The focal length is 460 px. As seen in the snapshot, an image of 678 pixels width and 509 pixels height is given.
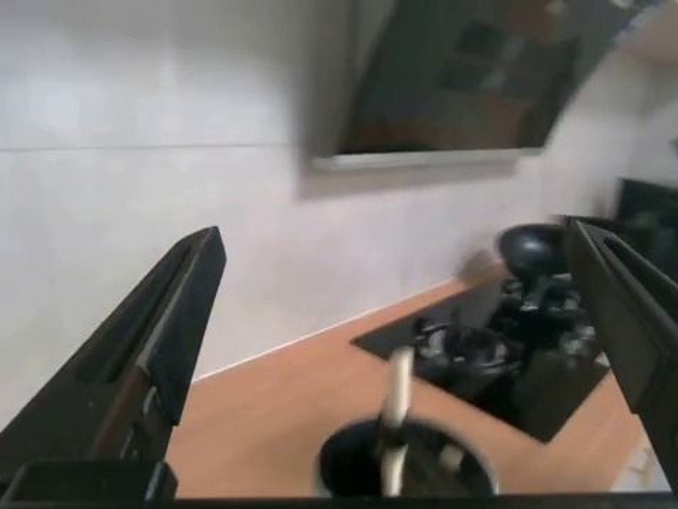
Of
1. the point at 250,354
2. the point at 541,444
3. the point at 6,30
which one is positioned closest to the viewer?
the point at 6,30

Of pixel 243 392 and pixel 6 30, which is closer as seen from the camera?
pixel 6 30

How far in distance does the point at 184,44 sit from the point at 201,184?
219 millimetres

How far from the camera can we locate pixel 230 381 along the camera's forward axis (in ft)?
2.770

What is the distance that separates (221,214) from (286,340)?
1.048 feet

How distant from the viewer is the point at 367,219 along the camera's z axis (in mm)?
1047

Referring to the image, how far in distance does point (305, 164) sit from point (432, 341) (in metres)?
0.477

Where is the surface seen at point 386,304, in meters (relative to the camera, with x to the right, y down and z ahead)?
(0.122, 0.127, 1.177)

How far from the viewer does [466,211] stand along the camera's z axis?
1.236 metres

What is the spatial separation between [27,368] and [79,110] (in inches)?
14.83

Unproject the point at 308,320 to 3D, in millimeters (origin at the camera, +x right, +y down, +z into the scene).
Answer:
(-67, 146, 1040)

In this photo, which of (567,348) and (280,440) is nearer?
(280,440)

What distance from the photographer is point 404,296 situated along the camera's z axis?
1.178m

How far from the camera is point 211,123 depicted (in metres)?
0.790

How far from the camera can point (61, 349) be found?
0.713 m

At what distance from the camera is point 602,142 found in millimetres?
1635

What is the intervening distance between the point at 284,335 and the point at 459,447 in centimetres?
65.6

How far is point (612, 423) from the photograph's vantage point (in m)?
0.816

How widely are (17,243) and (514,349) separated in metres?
0.951

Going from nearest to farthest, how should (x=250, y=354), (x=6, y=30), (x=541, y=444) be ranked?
(x=6, y=30)
(x=541, y=444)
(x=250, y=354)

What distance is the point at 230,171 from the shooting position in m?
0.839

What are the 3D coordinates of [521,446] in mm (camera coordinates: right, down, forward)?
(297, 310, 730)
